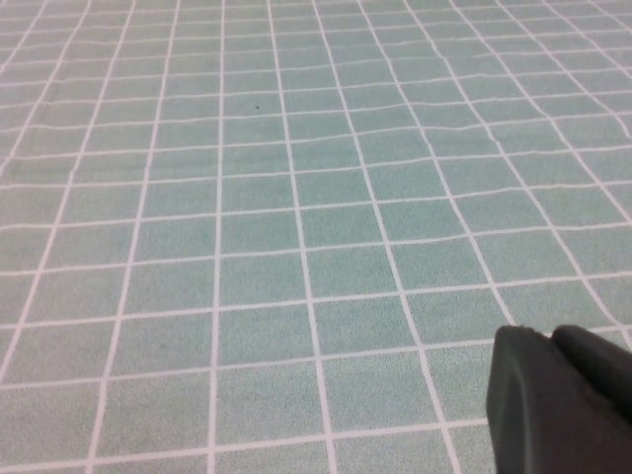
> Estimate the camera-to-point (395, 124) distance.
42.5 centimeters
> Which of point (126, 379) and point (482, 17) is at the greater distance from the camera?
point (482, 17)
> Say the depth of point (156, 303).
29.3 centimeters
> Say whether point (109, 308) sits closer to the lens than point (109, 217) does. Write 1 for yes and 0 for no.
1
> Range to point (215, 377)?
25.9 centimeters
